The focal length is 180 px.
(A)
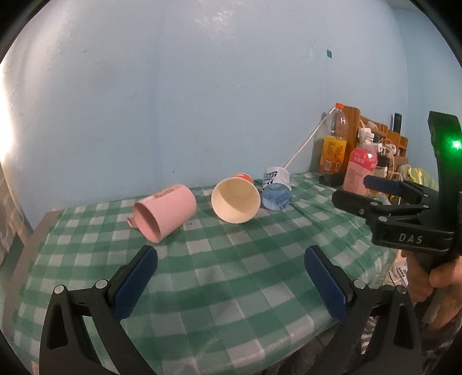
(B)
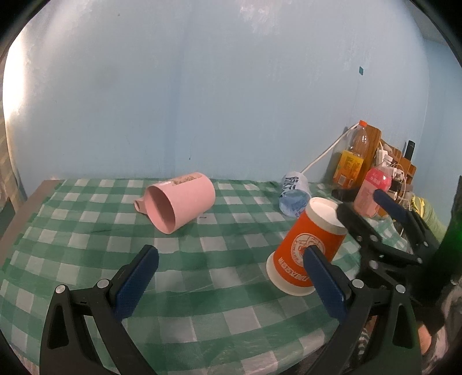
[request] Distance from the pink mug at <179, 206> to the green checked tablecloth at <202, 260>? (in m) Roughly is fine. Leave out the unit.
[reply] 0.08
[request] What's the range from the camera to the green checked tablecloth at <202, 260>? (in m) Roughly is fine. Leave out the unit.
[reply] 0.22
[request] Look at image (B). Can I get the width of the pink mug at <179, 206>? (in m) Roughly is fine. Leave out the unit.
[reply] 0.07
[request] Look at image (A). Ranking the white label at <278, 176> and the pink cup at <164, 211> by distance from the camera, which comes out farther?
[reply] white label
